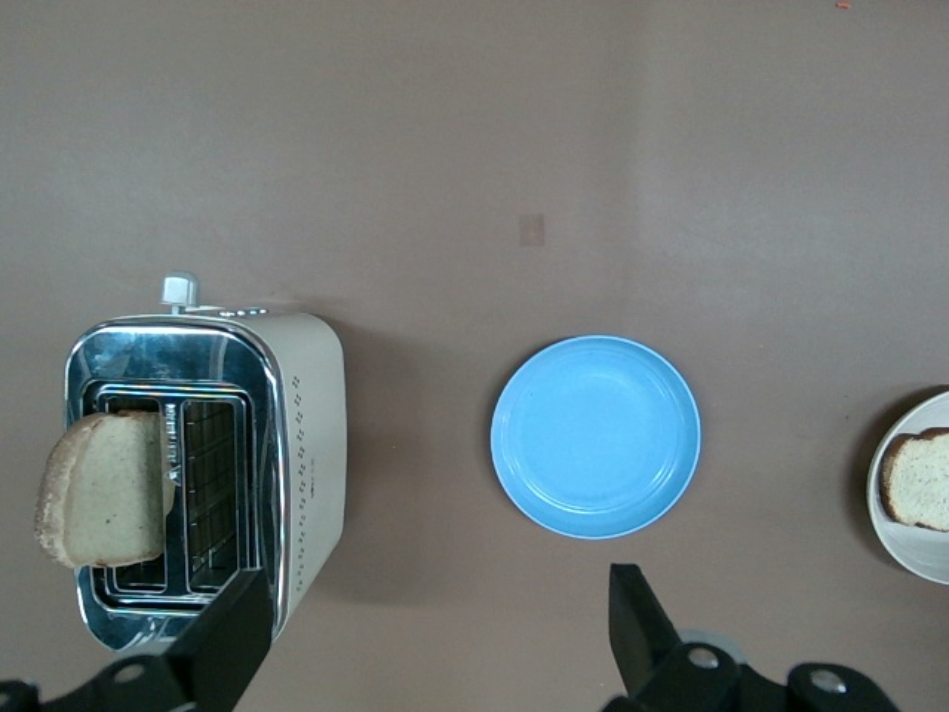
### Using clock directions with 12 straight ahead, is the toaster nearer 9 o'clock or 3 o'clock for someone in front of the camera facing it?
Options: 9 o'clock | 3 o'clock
3 o'clock

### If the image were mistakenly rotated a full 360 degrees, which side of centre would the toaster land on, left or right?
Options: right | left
left

